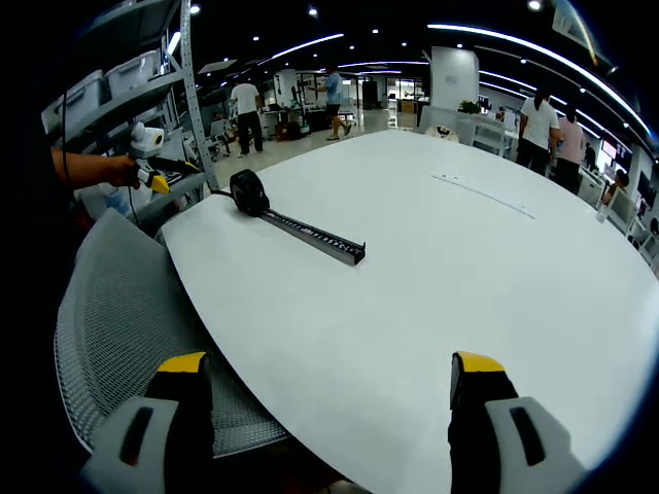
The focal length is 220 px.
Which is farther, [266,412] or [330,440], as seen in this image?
[266,412]

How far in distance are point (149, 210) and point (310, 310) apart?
0.966m

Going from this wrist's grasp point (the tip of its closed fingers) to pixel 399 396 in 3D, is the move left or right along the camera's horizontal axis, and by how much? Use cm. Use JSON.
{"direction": "right", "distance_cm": 5.7}

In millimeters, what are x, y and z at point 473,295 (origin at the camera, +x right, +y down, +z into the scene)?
(180, 52, 233)

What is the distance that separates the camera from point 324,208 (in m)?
0.411

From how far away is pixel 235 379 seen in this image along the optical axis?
190 mm

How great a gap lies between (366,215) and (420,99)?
6.371 m

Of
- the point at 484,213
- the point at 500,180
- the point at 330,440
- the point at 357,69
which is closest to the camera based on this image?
the point at 330,440

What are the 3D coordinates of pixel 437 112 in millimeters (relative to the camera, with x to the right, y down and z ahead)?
(842, -1144, 1325)

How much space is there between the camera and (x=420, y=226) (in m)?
0.346

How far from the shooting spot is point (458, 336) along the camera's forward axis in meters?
0.198

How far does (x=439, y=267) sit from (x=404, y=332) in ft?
0.381

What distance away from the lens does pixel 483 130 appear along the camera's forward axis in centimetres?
178.0

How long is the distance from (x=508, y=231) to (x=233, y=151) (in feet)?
16.672

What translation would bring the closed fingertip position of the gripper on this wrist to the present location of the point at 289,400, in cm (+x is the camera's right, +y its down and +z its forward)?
(-4.3, 7.3, 4.1)

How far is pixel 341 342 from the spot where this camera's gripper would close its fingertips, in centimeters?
9.0

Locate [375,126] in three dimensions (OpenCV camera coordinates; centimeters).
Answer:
(104.0, -311.5, 452.8)

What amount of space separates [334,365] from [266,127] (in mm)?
5440

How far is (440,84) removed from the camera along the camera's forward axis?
3725 mm

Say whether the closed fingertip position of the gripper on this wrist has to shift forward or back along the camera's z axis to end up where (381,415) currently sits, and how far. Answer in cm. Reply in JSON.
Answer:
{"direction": "forward", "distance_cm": 2.5}

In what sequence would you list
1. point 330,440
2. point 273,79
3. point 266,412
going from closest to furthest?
point 330,440, point 266,412, point 273,79

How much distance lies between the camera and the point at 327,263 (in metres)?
0.298

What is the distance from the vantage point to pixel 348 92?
197.56 inches

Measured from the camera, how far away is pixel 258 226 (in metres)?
0.381

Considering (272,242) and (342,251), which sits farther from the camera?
(272,242)

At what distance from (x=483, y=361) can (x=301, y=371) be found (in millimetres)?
164

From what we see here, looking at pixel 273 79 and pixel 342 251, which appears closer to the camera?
pixel 342 251
